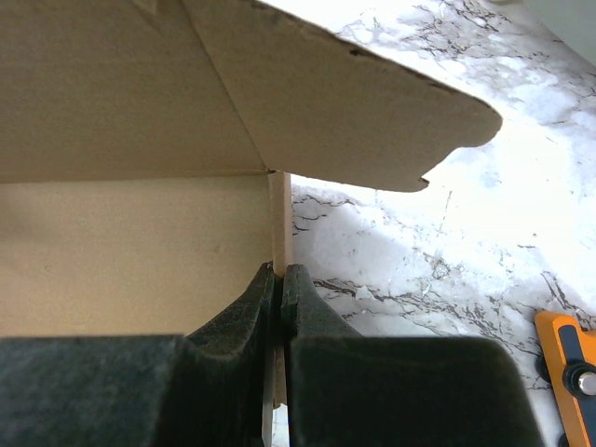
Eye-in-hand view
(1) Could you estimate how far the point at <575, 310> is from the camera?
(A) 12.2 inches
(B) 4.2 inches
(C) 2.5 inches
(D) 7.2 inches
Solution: D
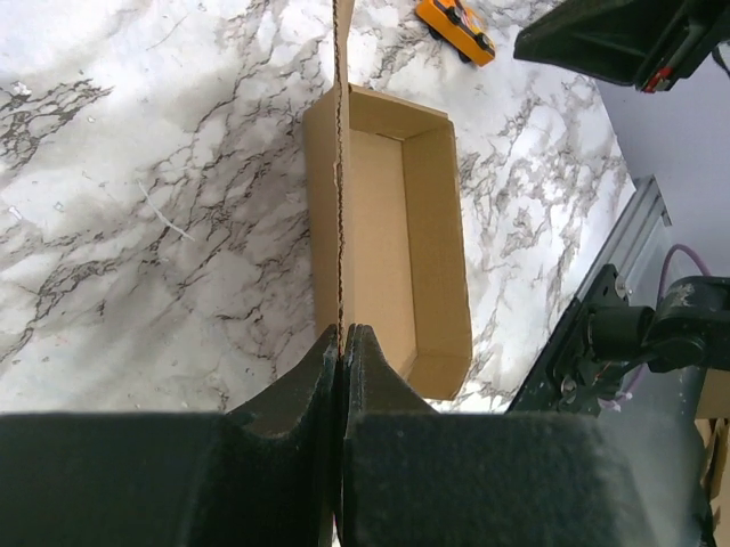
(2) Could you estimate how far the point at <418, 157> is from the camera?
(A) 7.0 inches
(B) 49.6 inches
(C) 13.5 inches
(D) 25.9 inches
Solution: C
